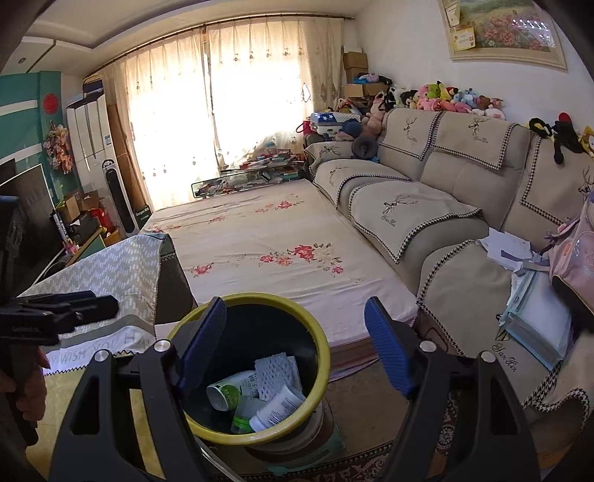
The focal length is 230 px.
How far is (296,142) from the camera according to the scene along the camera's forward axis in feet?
8.535

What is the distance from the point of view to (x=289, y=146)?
261.9 centimetres

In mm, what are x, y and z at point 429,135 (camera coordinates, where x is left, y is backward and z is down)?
(-950, -1280, -759)

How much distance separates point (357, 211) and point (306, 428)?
1120 millimetres

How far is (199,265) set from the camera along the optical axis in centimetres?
125.6

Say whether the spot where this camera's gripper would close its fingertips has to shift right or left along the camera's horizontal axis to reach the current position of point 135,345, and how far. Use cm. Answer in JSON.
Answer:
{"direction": "left", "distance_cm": 20.5}

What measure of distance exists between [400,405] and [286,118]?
282.3cm

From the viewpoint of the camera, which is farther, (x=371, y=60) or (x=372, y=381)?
(x=371, y=60)

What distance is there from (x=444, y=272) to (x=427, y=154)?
1.077 metres

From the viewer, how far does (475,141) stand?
0.892 metres

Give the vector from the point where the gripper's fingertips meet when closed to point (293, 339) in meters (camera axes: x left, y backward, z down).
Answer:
(0.003, -0.203, 0.112)

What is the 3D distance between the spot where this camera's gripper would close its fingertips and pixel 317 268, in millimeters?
1011

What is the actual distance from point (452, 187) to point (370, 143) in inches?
39.45

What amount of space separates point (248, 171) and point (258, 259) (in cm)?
148.2

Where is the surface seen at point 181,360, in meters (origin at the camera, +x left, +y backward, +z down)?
(0.041, -0.068, 0.043)

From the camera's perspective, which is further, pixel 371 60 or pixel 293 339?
pixel 371 60

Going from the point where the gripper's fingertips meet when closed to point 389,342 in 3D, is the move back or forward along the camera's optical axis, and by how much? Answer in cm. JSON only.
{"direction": "back", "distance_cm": 4.6}

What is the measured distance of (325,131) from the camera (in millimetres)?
2035

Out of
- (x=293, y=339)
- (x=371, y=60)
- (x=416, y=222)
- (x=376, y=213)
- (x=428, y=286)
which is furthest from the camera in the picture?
(x=371, y=60)

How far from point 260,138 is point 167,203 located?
4.669 feet

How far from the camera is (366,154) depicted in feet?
6.221

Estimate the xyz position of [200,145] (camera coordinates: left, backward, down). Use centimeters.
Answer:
(112.0, -237.7, -115.2)

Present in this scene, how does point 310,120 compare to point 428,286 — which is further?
point 310,120

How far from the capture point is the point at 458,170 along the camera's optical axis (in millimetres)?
1045

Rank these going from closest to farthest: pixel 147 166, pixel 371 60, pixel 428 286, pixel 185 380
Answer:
pixel 185 380 → pixel 428 286 → pixel 371 60 → pixel 147 166

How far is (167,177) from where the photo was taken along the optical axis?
8.007ft

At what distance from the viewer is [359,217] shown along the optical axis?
124.3 centimetres
